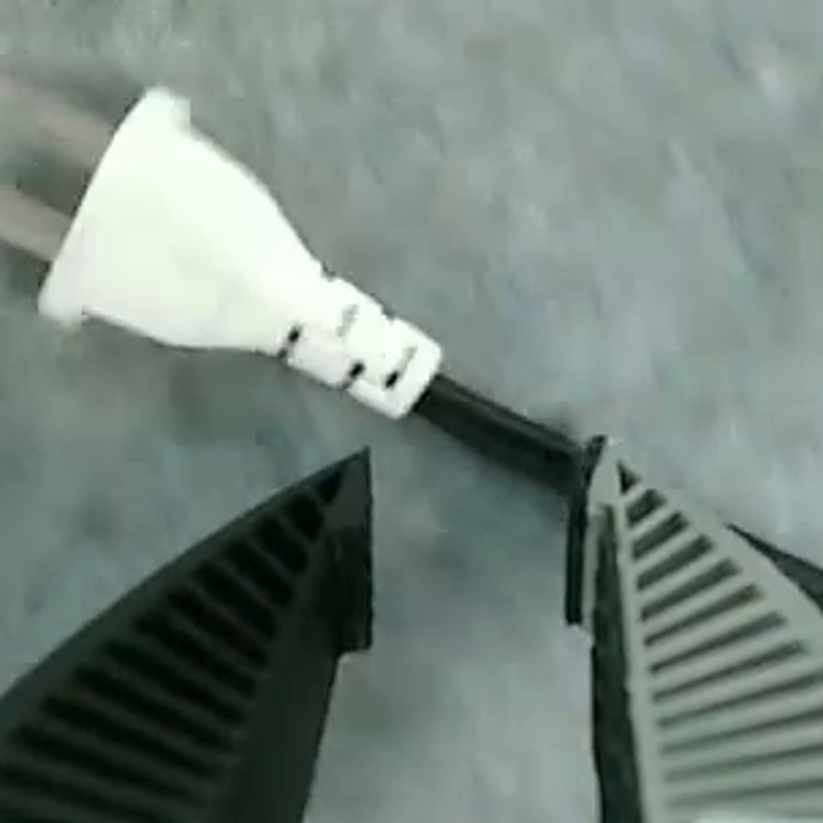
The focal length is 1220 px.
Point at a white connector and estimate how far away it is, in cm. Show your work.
Location: (177, 248)
Edge pixels: (118, 324), (257, 179)
Span in the image = sqrt((257 - 118)^2 + (324 - 179)^2) = 201 px
Real span ≈ 2.0 cm
Distance from the camera = focal length * real span / span in the image = 1220 * 2.0 / 201 = 12.1 cm
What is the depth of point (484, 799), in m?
0.125
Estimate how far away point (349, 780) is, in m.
0.127
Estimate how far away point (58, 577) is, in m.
0.131
